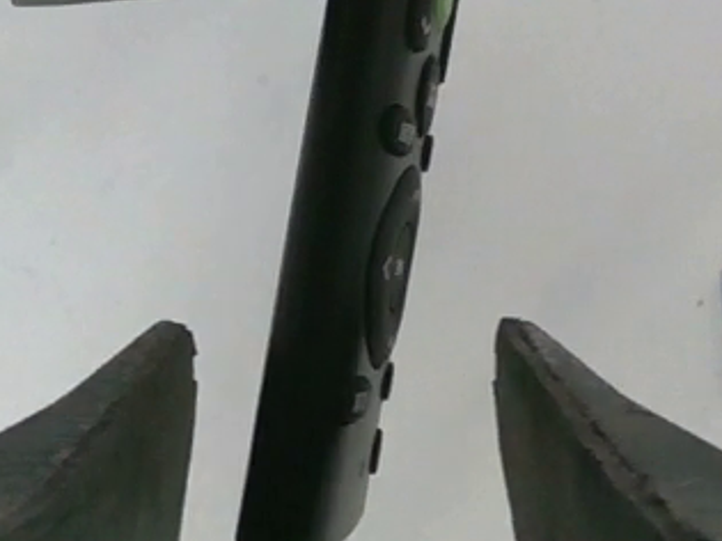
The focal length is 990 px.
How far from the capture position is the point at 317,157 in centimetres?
12.5

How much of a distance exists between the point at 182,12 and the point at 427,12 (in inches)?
10.72

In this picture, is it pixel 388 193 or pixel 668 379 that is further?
pixel 668 379

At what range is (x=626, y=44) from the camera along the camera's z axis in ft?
1.191

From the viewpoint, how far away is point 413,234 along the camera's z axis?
13.2cm

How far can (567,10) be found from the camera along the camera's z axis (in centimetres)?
36.6

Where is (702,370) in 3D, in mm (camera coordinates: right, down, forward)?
(121, 35, 352)

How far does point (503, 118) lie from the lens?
1.197 ft

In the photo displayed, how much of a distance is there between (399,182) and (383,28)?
0.020 metres

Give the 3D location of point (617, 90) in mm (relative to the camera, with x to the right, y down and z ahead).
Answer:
(94, -67, 362)

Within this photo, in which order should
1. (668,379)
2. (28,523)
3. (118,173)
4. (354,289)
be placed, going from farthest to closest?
1. (118,173)
2. (668,379)
3. (354,289)
4. (28,523)

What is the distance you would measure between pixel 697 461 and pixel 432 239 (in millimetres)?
272

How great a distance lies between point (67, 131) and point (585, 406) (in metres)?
0.312

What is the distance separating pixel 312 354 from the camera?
0.124m

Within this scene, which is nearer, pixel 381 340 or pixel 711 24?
pixel 381 340

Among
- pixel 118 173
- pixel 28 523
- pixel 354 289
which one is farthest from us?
pixel 118 173

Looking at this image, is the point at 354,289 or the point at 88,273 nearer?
the point at 354,289

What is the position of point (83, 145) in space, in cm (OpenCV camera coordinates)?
(-10.8, -4.9, 37.8)

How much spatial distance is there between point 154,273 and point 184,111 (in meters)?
0.063

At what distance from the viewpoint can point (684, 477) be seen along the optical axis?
88 millimetres

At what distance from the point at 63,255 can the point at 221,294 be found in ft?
0.209

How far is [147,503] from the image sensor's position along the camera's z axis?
10.9 cm

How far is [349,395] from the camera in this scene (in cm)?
12.6
